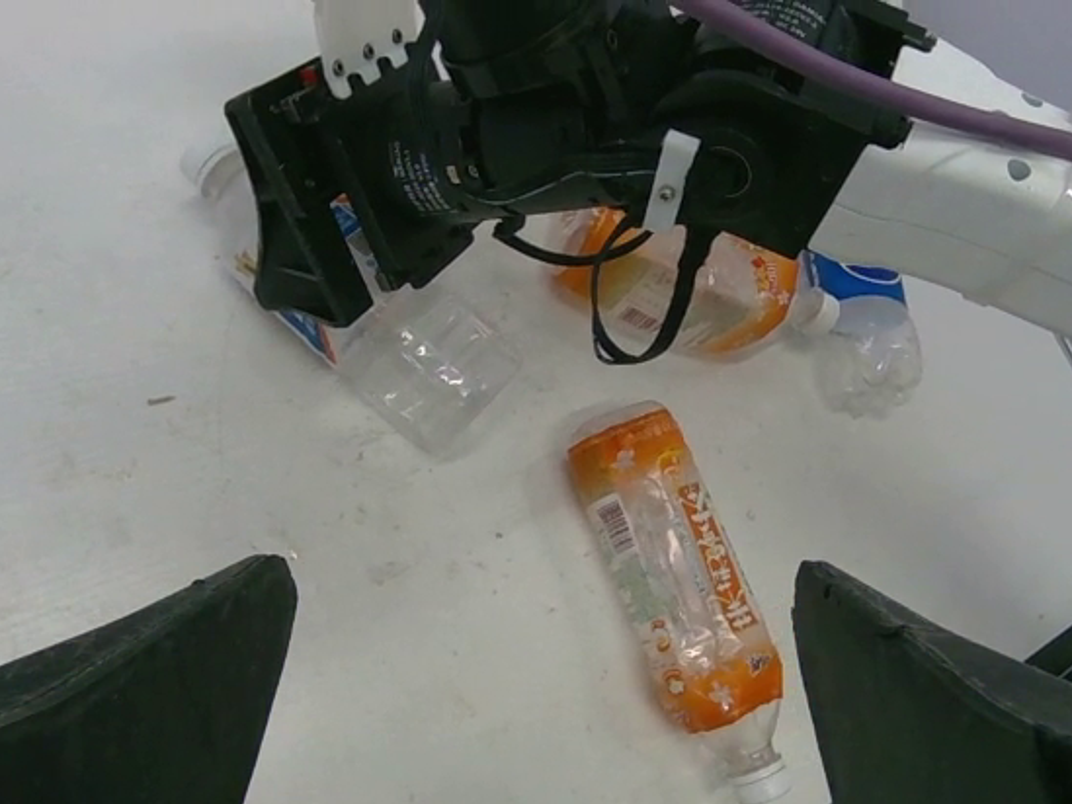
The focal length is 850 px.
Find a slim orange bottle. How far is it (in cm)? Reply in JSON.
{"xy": [709, 648], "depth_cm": 45.2}
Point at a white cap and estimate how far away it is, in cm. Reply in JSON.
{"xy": [760, 785], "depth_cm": 47.9}
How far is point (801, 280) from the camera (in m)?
0.621
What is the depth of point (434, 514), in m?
0.456
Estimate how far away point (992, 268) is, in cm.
27.3
